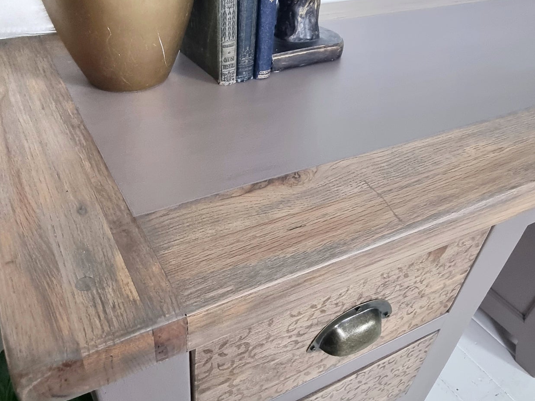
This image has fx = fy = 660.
Tell me the distance from the viewpoint to the stencilled drawer front @ (297, 330).
57.9 cm
